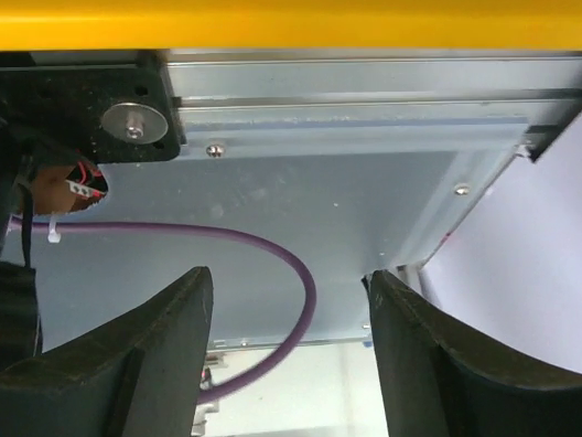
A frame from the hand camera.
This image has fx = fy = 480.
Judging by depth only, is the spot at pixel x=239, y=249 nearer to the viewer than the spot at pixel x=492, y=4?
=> no
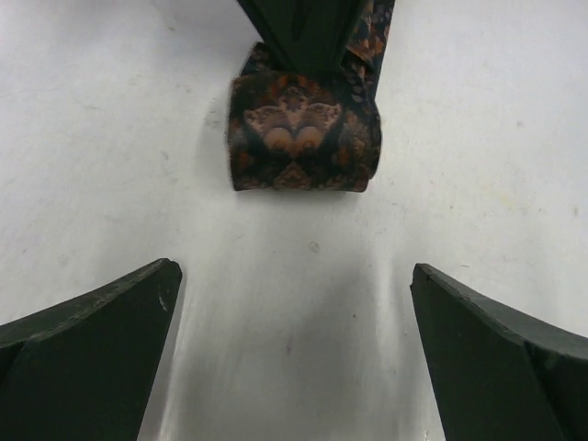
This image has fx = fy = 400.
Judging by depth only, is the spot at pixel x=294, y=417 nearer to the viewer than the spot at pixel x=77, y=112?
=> yes
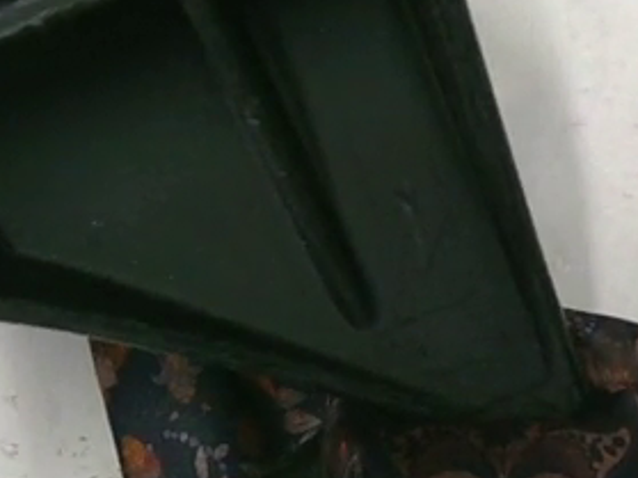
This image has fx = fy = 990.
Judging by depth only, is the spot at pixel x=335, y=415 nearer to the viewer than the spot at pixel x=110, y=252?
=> no
